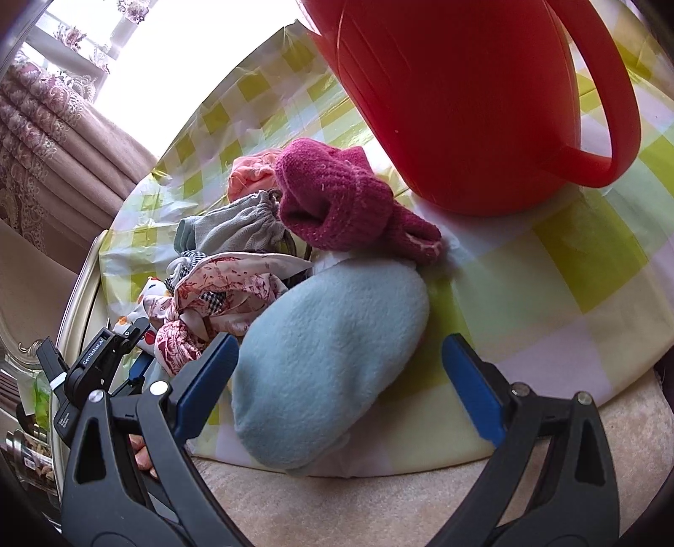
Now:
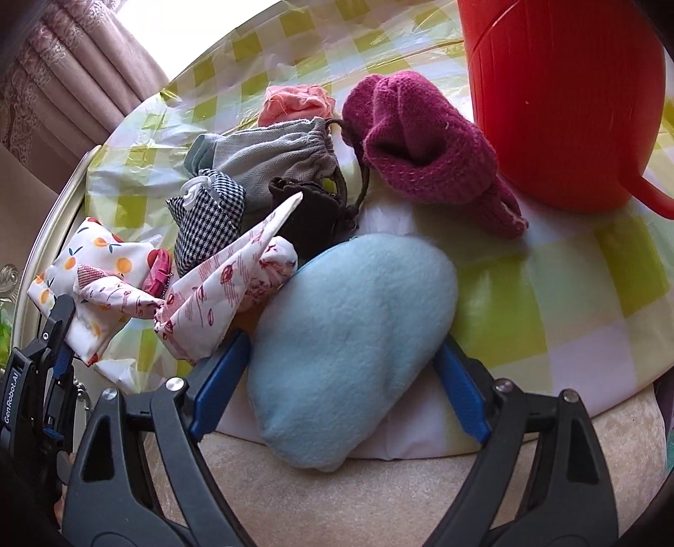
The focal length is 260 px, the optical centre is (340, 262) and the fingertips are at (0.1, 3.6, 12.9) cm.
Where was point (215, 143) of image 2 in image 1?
[194, 225]
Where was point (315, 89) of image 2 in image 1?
[267, 157]
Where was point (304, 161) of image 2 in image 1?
[258, 232]
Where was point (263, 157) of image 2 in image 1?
[228, 234]
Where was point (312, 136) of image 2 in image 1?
[260, 209]
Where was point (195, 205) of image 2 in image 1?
[181, 282]
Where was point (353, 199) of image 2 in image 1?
[301, 256]
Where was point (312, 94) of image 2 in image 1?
[264, 163]
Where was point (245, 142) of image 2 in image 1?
[215, 221]
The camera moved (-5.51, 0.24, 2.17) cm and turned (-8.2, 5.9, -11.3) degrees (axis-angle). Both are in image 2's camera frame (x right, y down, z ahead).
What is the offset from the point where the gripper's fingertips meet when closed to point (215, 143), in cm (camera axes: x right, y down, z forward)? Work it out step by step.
In image 1: (194, 225)
Lens distortion: large, but it has little effect on this depth
Corrected for the turn = (194, 225) rotated by (8.2, -5.9, 11.3) degrees = (165, 148)
Disparity in x = 165 - 215 = -50 px
Pixels from centre = 165 - 340 = -175 px
Depth = (focal length * move right - pixels from centre * move ahead) / disparity = (260 * (-5.51) - (-175) * 2.17) / (-50) = (-1432.6 - (-379.75)) / (-50) = -1052.85 / (-50) = 21.1 cm
Right of the camera: about -12.2 cm
Down from the camera: about -11.5 cm
From the fingertips = (right, down, depth) - fingertips = (-12.2, -11.5, 21.1) - (0.1, 3.6, 12.9) = (-12.3, -15.1, 8.2) cm
Is that point where the fingertips would close? no
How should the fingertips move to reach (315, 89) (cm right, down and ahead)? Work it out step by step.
In image 1: (267, 157)
Lens distortion: large, but it has little effect on this depth
Corrected for the turn = (267, 157) rotated by (8.2, -5.9, 11.3) degrees = (259, 90)
Disparity in x = 259 - 315 = -56 px
Pixels from centre = 259 - 340 = -81 px
Depth = (focal length * move right - pixels from centre * move ahead) / disparity = (260 * (-5.51) - (-81) * 2.17) / (-56) = (-1432.6 - (-175.77)) / (-56) = -1256.83 / (-56) = 22.4 cm
Right of the camera: about -2.6 cm
Down from the camera: about -17.9 cm
From the fingertips = (right, down, depth) - fingertips = (-2.6, -17.9, 22.4) - (0.1, 3.6, 12.9) = (-2.7, -21.5, 9.5) cm
Is that point where the fingertips would close? no
